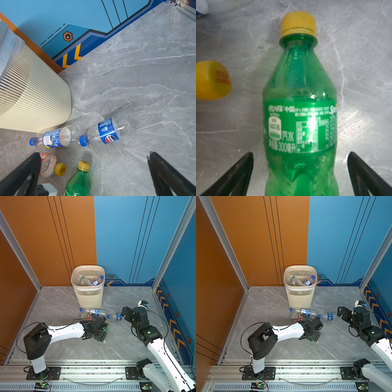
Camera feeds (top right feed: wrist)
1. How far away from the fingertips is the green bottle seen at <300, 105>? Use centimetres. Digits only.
5.4
